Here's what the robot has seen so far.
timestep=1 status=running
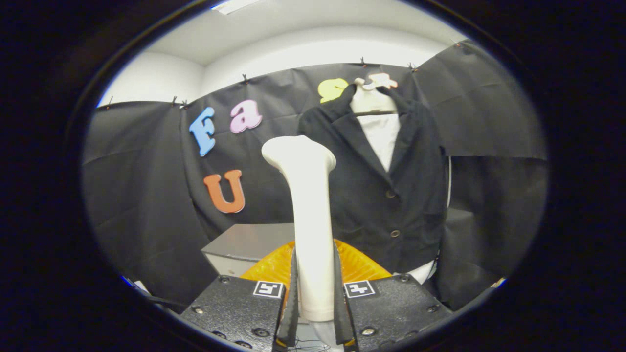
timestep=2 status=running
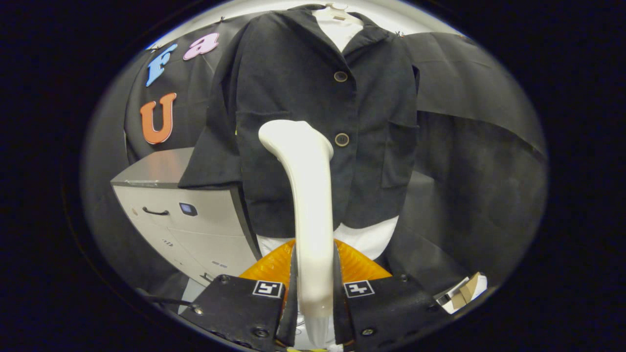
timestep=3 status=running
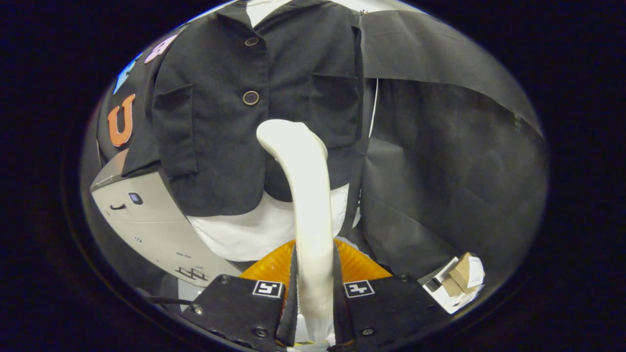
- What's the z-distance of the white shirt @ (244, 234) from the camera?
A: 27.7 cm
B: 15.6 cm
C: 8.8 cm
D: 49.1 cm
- A
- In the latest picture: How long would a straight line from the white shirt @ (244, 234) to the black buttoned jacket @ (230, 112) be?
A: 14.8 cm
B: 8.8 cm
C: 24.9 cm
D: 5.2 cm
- C
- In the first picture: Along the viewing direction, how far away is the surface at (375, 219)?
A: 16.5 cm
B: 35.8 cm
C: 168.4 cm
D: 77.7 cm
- B
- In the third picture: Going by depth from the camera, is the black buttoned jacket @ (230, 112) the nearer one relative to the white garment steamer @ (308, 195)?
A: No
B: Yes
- A
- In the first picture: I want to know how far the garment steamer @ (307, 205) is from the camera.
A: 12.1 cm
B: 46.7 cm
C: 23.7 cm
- A
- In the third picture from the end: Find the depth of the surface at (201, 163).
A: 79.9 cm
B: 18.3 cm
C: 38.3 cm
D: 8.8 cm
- A
